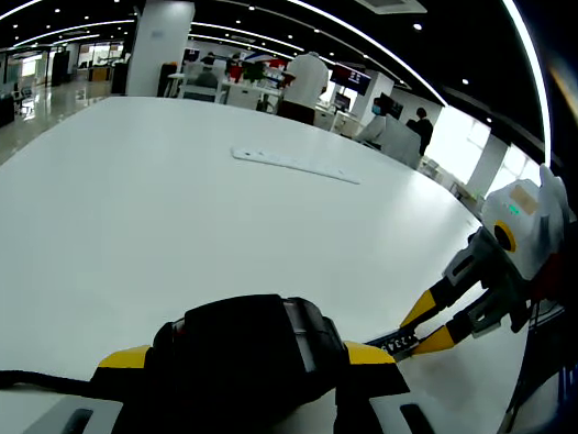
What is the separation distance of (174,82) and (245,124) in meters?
3.811

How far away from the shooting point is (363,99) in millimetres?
5681

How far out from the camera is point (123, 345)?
0.102m

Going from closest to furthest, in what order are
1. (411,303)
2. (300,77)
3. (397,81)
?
(411,303) → (300,77) → (397,81)

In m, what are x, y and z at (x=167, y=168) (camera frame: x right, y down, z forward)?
(-0.165, -0.070, 0.287)

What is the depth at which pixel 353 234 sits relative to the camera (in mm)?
310

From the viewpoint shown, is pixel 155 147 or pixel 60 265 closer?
pixel 60 265

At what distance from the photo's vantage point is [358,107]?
5.755 m

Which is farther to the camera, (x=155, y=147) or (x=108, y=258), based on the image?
(x=155, y=147)

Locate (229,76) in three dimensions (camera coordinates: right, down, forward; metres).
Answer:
(-0.865, -2.267, 3.155)

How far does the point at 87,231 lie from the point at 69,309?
8.4 centimetres

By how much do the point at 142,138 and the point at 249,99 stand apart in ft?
10.380

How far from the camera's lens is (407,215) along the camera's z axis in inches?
18.46

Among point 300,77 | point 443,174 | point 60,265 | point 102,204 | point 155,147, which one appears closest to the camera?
point 60,265

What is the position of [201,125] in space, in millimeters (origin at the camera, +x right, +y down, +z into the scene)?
(-198, -218, 492)

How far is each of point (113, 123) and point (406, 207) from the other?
70.1cm

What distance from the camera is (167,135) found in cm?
38.9

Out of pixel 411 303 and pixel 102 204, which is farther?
pixel 411 303

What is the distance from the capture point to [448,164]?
4.620 metres

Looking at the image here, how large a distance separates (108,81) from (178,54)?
5.547 ft

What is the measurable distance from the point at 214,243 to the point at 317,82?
2947mm

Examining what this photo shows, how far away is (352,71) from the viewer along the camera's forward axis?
11.849 feet

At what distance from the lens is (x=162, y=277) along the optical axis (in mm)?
156
